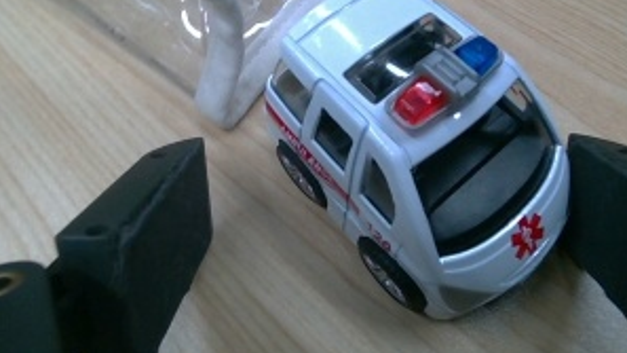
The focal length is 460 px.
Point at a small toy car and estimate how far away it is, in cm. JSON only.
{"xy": [421, 149], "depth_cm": 7.0}
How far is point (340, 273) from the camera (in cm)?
9.8
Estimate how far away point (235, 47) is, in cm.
10.1
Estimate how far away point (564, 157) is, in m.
0.08
